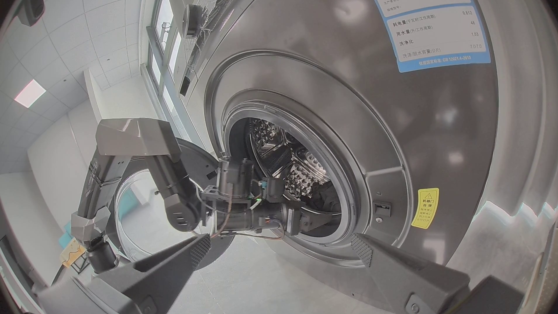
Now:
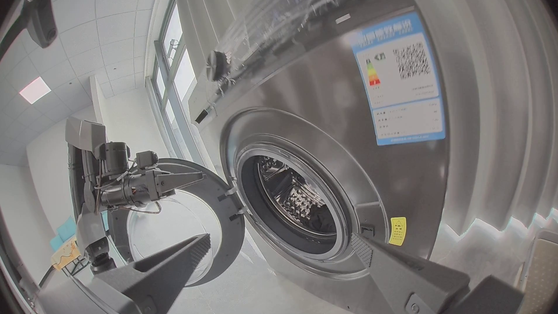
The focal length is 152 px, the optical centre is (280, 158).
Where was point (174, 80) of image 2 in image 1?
[168, 64]
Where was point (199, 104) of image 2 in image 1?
[181, 73]
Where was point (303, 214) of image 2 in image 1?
[304, 192]
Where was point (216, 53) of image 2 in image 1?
[190, 6]
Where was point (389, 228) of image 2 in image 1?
[414, 205]
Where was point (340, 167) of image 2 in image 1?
[345, 117]
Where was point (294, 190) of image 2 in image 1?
[294, 167]
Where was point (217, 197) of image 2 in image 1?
[206, 174]
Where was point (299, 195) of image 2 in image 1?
[299, 172]
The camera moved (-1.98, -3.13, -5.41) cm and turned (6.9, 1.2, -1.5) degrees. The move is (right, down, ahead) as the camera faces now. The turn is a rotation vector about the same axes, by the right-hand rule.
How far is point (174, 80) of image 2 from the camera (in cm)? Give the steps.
Match in image 1: (168, 64)
Lens distortion: too large to triangulate
Estimated depth ≈ 203.6 cm
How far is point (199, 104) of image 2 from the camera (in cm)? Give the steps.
Match in image 1: (181, 73)
Lens distortion: too large to triangulate
Estimated depth ≈ 37.1 cm
